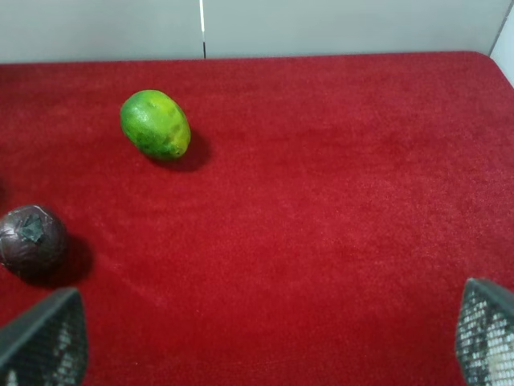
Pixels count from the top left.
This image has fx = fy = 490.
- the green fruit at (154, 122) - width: 8.0 centimetres
